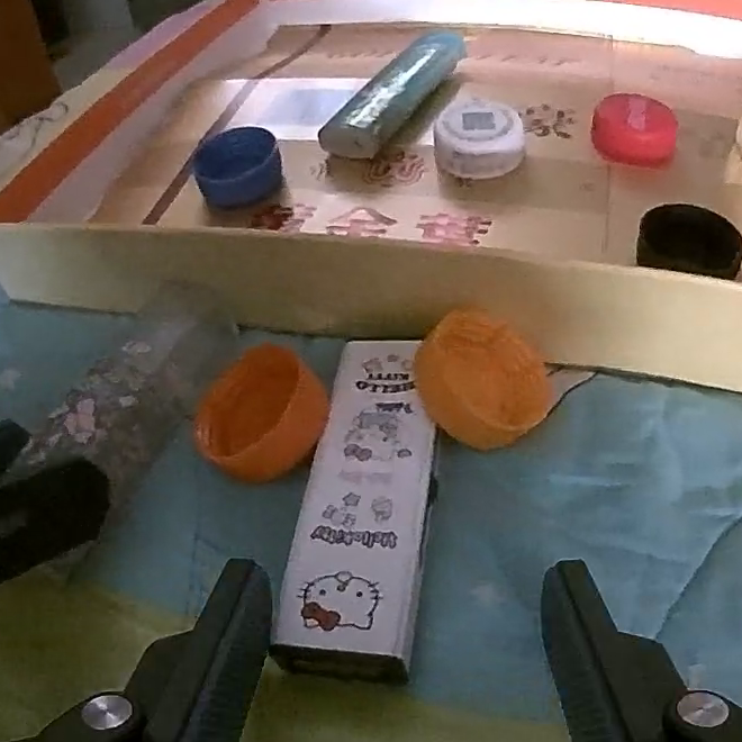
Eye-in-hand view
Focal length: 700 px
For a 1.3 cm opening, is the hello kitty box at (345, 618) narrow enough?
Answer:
Nope
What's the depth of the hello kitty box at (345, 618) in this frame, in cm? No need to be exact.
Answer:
12 cm
